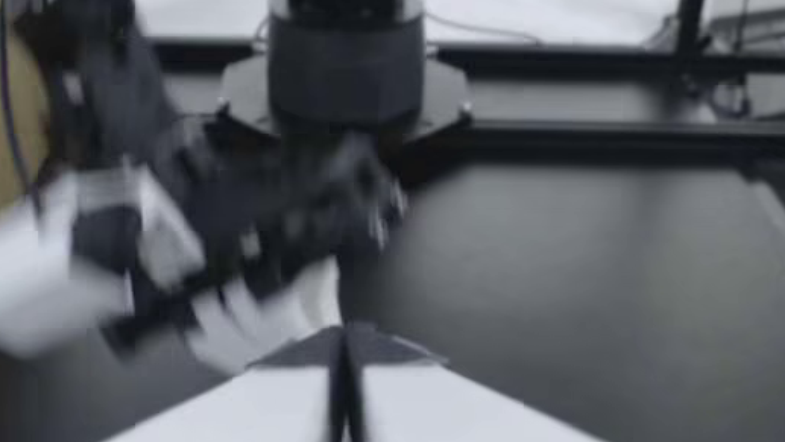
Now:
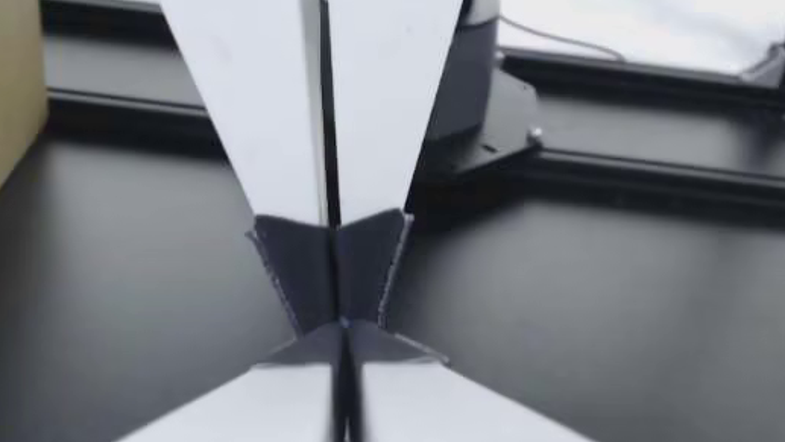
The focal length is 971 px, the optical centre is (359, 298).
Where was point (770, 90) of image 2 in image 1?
[668, 55]
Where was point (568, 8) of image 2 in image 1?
[490, 3]
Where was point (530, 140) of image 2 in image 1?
[462, 114]
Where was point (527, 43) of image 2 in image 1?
[453, 35]
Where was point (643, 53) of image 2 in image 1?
[556, 35]
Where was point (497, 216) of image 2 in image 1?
[441, 179]
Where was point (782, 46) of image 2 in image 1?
[674, 17]
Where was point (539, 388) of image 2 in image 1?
[485, 304]
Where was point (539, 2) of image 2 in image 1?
[464, 0]
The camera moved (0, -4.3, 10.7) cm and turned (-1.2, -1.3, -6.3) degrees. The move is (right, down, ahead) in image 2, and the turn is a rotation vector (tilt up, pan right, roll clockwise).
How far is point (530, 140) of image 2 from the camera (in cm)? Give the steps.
In image 1: (462, 114)
Lens distortion: small
Without the rotation = (462, 114) rotated by (1.2, 1.3, 6.3) degrees = (506, 106)
Shift in y = 106 - 140 = -34 px
Pixels from centre = 106 - 298 = -192 px
Depth = (focal length × move down - pixels from centre × move ahead) / shift = (971 × (-4.3) - (-192) × 10.7) / (-34) = (-4175.3 - (-2054.4)) / (-34) = -2120.9 / (-34) = 62.4 cm
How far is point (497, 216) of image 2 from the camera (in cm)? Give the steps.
In image 1: (441, 179)
Lens distortion: small
Without the rotation = (441, 179) rotated by (1.2, 1.3, 6.3) degrees = (477, 169)
Shift in y = 169 - 216 = -47 px
Pixels from centre = 169 - 298 = -129 px
Depth = (focal length × move down - pixels from centre × move ahead) / shift = (971 × (-4.3) - (-129) × 10.7) / (-47) = (-4175.3 - (-1380.3)) / (-47) = -2795 / (-47) = 59.5 cm
